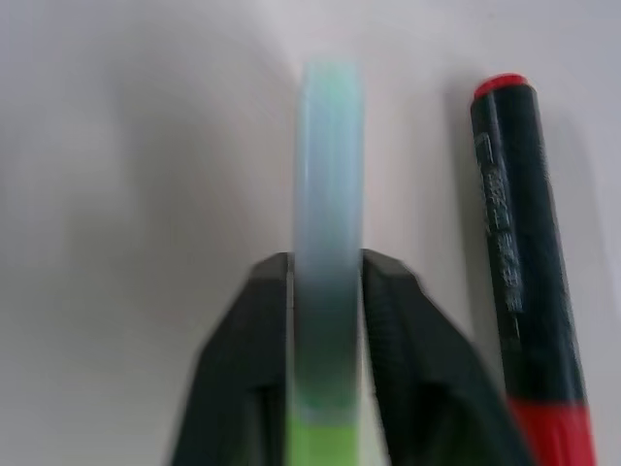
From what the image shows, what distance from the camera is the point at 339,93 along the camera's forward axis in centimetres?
8.6

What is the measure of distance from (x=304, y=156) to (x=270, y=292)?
32 mm

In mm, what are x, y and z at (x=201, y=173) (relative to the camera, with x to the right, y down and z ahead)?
(-35, -21, 129)

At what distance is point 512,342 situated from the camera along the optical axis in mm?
117

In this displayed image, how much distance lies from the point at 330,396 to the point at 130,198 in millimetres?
93

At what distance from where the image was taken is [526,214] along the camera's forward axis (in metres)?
0.12

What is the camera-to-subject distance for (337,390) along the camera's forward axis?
89 mm

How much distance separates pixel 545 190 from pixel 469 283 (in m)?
0.04

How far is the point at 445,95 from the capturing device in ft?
0.45

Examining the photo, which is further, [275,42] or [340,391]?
[275,42]

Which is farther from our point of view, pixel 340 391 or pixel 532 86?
pixel 532 86

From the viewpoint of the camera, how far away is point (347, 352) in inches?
3.40

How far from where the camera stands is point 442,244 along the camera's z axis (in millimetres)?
127

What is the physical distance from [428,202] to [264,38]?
8.5cm

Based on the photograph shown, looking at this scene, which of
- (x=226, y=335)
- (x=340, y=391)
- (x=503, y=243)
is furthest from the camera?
(x=503, y=243)

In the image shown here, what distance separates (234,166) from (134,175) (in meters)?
0.04

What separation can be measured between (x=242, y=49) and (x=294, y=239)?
3.50 inches

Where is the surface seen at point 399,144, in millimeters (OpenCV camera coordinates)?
(33, -32, 134)

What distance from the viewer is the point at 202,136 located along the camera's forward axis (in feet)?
0.43

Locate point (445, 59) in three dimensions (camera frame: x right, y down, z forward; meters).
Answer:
(0.052, -0.065, 0.140)

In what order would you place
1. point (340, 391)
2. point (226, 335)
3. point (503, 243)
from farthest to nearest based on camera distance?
point (503, 243) → point (340, 391) → point (226, 335)

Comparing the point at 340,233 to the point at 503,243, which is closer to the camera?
the point at 340,233

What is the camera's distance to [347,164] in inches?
3.36
